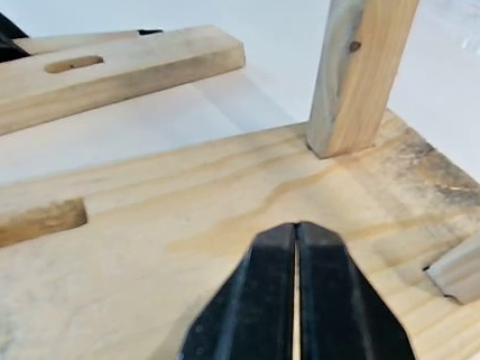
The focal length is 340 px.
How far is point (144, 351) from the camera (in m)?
0.10
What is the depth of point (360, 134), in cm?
17.5
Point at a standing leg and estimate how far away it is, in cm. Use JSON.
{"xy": [368, 42], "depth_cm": 14.1}
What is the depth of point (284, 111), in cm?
23.7
